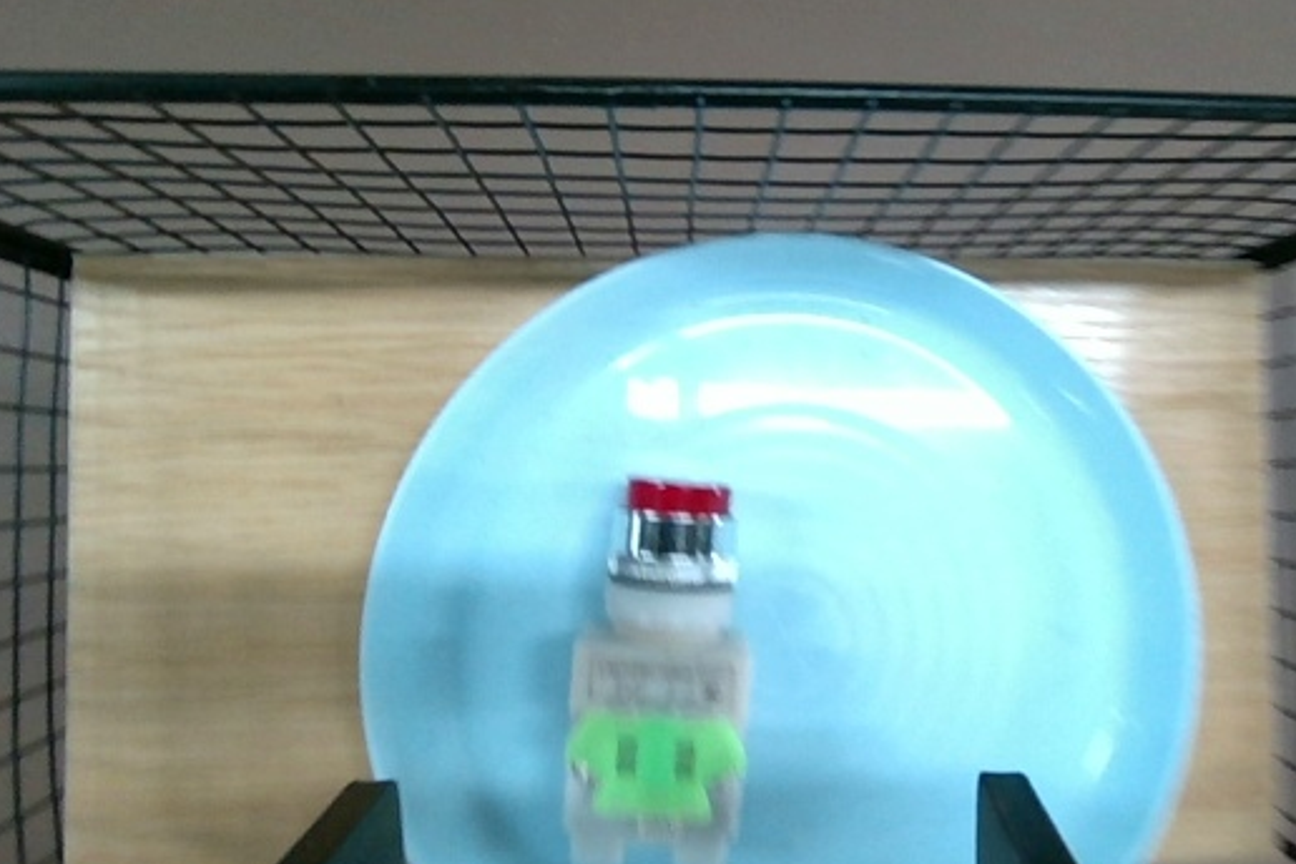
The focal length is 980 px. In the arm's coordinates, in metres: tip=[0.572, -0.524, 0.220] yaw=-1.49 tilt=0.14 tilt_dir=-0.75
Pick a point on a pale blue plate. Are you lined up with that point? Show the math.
Pale blue plate: pixel (968, 588)
Spot straight below the gripper: (685, 710)
Gap right in the picture ~ 0.072 m
Gap up in the picture ~ 0.021 m
Picture right, in the arm's axes = (cos(yaw), sin(yaw)) = (cos(-1.49), sin(-1.49)) = (0.081, -0.997)
Picture up, in the arm's axes = (-sin(yaw), cos(yaw)) = (0.997, 0.081)
Move = gap right * picture right + gap up * picture up = 0.072 * (0.081, -0.997) + 0.021 * (0.997, 0.081) = (0.027, -0.070) m
Target = tip + move = (0.572, -0.524) + (0.027, -0.070) = (0.599, -0.594) m
Length of the move = sqrt(0.027**2 + (-0.070)**2) = 0.075 m
Lined up (within 0.02 m)? 0.075 >= 0.02, so no
